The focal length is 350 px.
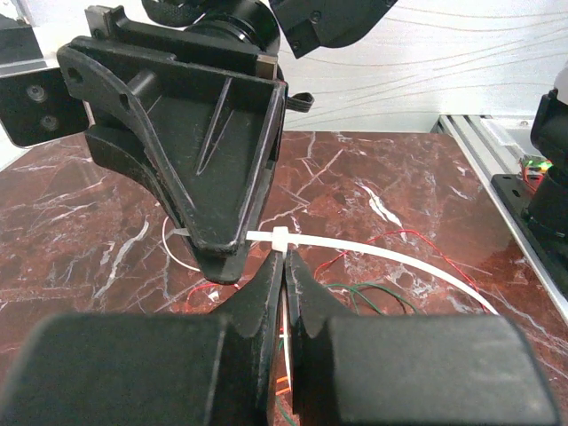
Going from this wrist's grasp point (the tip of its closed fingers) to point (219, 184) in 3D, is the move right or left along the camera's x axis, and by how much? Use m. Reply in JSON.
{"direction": "left", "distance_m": 0.018}

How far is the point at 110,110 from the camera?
15.3 centimetres

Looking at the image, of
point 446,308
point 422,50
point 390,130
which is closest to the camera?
point 446,308

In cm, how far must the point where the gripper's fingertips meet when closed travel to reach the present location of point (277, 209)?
28.0

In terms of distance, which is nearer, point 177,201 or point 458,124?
point 177,201

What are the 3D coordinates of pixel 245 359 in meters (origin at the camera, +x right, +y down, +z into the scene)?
(-0.005, 0.019, 0.044)

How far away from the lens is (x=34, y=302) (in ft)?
1.08

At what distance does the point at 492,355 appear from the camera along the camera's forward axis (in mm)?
32

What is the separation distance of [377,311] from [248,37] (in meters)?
0.24

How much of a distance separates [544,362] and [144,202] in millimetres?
445

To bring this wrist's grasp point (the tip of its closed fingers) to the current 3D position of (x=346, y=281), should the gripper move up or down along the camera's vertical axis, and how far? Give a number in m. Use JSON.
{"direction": "down", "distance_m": 0.048}

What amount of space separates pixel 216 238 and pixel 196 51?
0.10 meters

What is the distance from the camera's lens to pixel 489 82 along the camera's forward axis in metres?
0.58

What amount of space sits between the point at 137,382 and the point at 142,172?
153mm

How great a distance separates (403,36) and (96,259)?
0.54 m

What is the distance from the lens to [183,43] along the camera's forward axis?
0.523 ft

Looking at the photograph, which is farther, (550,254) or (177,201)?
(550,254)

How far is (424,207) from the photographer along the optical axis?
0.42m

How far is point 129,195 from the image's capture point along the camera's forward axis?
46.3 cm

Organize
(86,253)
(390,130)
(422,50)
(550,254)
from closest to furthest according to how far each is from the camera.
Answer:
(550,254) < (86,253) < (422,50) < (390,130)

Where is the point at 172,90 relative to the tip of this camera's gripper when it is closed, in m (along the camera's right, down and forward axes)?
(-0.044, -0.074, 0.006)

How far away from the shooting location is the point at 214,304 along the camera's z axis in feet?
1.06

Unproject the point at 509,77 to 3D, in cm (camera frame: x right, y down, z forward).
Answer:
(37.4, -22.7, 57.2)

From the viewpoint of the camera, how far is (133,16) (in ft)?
1.83

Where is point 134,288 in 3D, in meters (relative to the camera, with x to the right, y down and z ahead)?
(-0.148, 0.073, 0.339)

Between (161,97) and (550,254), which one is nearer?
(161,97)

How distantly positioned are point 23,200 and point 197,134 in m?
0.45
